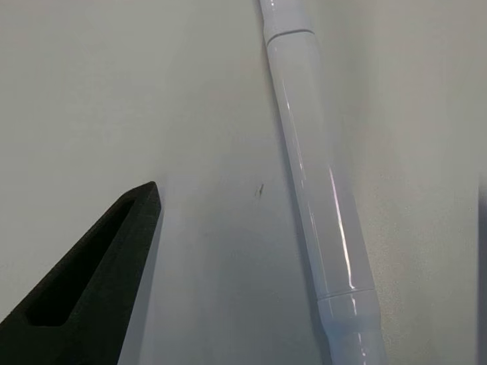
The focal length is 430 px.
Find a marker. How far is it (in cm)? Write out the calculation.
Location: (349, 305)
Edge pixels: (299, 212), (354, 201)
Size in pixels = √((354 - 299)² + (212 - 201)²) = 56 px
Physical size ≈ 1.6 cm
Distance = focal length × physical size / size in pixels = 430 × 1.6 / 56 = 12.3 cm
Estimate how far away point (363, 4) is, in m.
0.162
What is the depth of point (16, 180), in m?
0.134
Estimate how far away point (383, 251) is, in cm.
13.1
